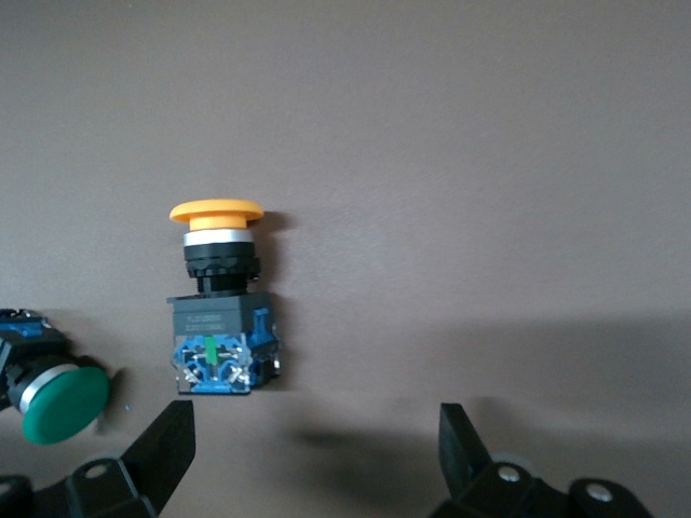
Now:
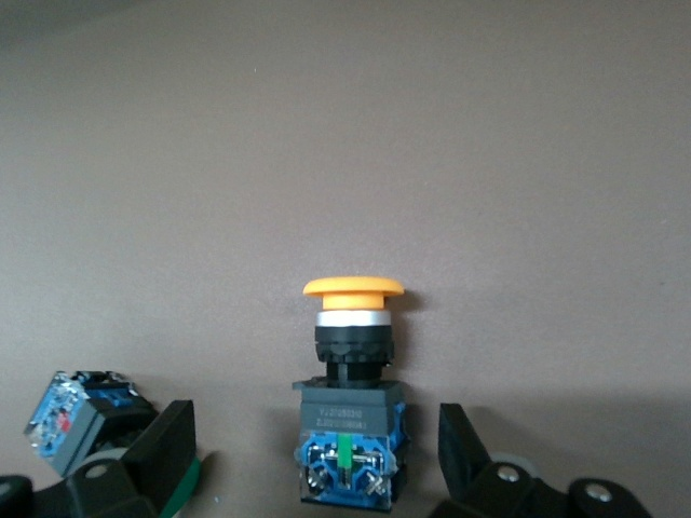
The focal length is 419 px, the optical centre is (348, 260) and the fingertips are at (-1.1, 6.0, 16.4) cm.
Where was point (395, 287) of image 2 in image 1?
[253, 207]
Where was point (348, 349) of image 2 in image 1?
[208, 263]
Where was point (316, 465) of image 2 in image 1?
[189, 364]
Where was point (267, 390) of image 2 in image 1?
[163, 310]
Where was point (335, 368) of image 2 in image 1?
[201, 282]
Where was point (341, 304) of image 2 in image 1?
[204, 225]
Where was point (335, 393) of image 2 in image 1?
[200, 302]
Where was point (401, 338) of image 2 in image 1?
[270, 255]
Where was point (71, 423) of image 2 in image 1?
out of view
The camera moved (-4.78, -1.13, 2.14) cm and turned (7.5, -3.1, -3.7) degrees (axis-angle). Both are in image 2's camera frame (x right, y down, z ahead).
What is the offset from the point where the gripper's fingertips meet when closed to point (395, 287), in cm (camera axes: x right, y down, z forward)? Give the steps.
In image 1: (253, 207)
Lens distortion: small
Corrected for the turn = (253, 207) rotated by (-7.5, 3.1, 3.7) degrees = (279, 257)
Parallax in x = 279 − 395 = -116 px
Pixels from centre = 279 − 348 = -69 px
Depth = (focal length × move right − pixels from centre × move ahead) ÷ parallax = (419 × (-4.78) − (-69) × 2.14) ÷ (-116) = (-2002.82 − (-147.66)) ÷ (-116) = -1855.16 ÷ (-116) = 16.0 cm
Right of the camera = (x − centre x) × depth ÷ focal length = (395 − 348) × 16.0 ÷ 419 = 1.8 cm
Down from the camera = (y − centre y) × depth ÷ focal length = (287 − 260) × 16.0 ÷ 419 = 1.0 cm
From the fingertips = (right, down, depth) − fingertips = (1.8, 1.0, 16.0) − (-1.1, 6.0, 16.4) = (2.9, -5.0, -0.4) cm
Between the fingers? no
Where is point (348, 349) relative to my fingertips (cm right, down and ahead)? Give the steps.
In image 1: (208, 263)
Lens distortion: small
Corrected for the turn = (208, 263) rotated by (-7.5, 3.1, 3.7) degrees = (230, 309)
Parallax in x = 230 − 348 = -118 px
Pixels from centre = 230 − 348 = -118 px
Depth = (focal length × move right − pixels from centre × move ahead) ÷ parallax = (419 × (-4.78) − (-118) × 2.14) ÷ (-118) = (-2002.82 − (-252.52)) ÷ (-118) = -1750.3 ÷ (-118) = 14.8 cm
Right of the camera = (x − centre x) × depth ÷ focal length = (348 − 348) × 14.8 ÷ 419 = 0.0 cm
Down from the camera = (y − centre y) × depth ÷ focal length = (349 − 260) × 14.8 ÷ 419 = 3.1 cm
From the fingertips = (right, down, depth) − fingertips = (0.0, 3.1, 14.8) − (-1.1, 6.0, 16.4) = (1.1, -2.9, -1.6) cm
Between the fingers? no
